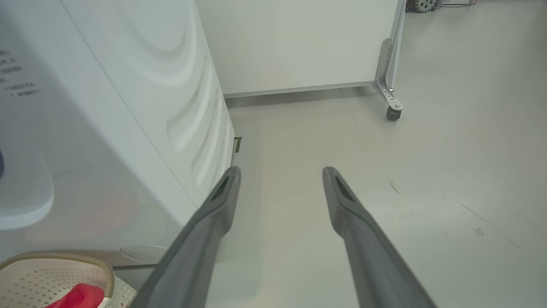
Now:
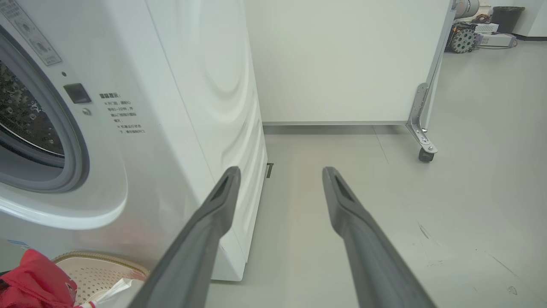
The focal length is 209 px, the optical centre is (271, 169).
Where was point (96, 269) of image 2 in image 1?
[51, 269]
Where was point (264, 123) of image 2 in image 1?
[226, 95]
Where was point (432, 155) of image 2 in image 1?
[399, 112]
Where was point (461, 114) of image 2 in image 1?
[426, 71]
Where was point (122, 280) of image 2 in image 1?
[84, 277]
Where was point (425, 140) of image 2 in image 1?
[392, 98]
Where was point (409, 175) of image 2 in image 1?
[378, 135]
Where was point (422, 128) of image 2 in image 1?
[389, 87]
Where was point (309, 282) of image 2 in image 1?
[286, 251]
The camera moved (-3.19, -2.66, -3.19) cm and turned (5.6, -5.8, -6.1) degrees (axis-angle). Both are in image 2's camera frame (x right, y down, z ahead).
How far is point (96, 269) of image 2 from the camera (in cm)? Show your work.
Match in image 1: (51, 269)
Lens distortion: too large to triangulate
Depth ≈ 44.8 cm
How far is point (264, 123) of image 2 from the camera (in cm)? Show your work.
Match in image 1: (226, 95)
Lens distortion: small
Corrected for the turn = (226, 95) rotated by (-5.6, 5.8, 6.1) degrees = (255, 115)
Parallax in x = 255 - 264 = -9 px, too small to triangulate
Depth ≈ 90.8 cm
